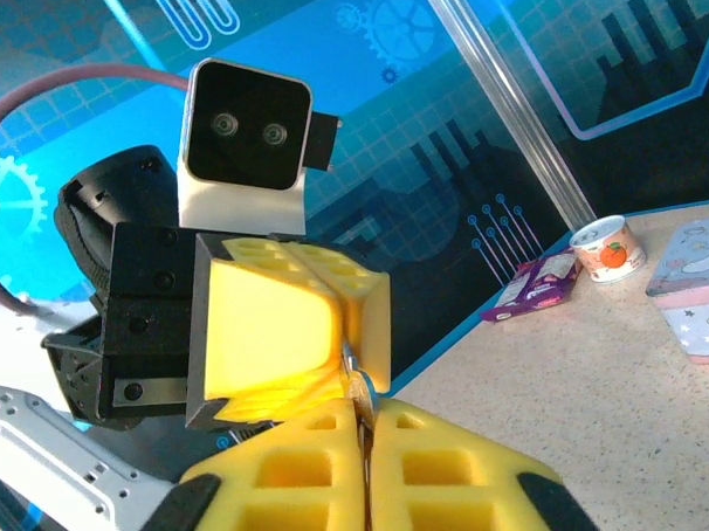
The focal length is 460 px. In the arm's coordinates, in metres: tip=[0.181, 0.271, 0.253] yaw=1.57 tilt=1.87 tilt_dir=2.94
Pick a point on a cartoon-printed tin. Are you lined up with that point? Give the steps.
Cartoon-printed tin: pixel (689, 288)
Spot straight below the gripper: (366, 425)
Gap right in the image ≈ 0.207 m
Gap up in the image ≈ 0.270 m
Image right, in the arm's axes = (cos(yaw), sin(yaw)) = (cos(1.57), sin(1.57)) = (0.001, 1.000)
Image up, in the arm's axes = (-sin(yaw), cos(yaw)) = (-1.000, 0.001)
Move = gap right × image right + gap up × image up = 0.207 × (0.001, 1.000) + 0.270 × (-1.000, 0.001) = (-0.270, 0.207) m
New position = tip + move = (0.181, 0.271) + (-0.270, 0.207) = (-0.089, 0.478) m
Length of the move = √((-0.270)² + 0.207²) = 0.340 m
Lined up (within 0.02 m)? 0.340 ≥ 0.02, so no
